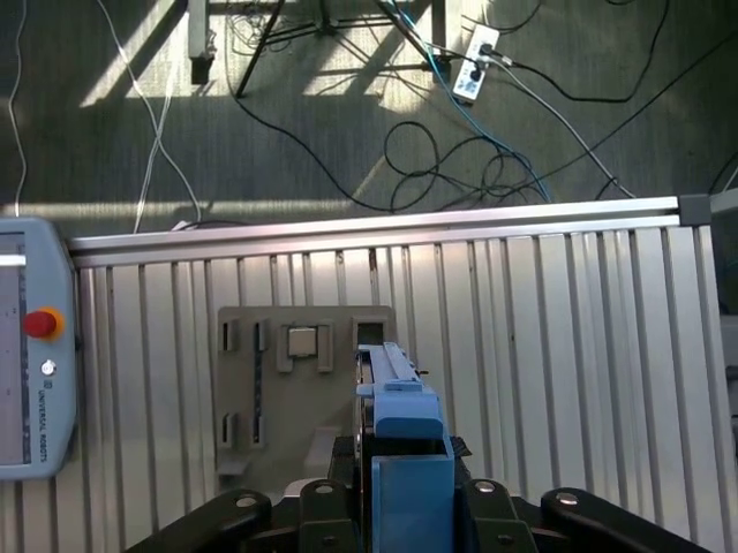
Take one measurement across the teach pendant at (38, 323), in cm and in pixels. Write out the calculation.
Physical size ≈ 29.2 cm
Endpoints: (38, 218), (38, 478)
Apparent size = 478 - 218 = 260 px
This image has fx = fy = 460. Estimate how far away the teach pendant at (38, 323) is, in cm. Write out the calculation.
Distance from the camera = focal length × physical size / apparent size = 460 × 29.2 / 260 = 51.7 cm
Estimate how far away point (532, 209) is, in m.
0.56
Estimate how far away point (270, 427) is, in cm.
53.3
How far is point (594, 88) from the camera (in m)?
1.43
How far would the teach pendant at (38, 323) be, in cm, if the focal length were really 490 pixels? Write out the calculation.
Distance from the camera = focal length × physical size / apparent size = 490 × 29.2 / 260 = 55.0 cm
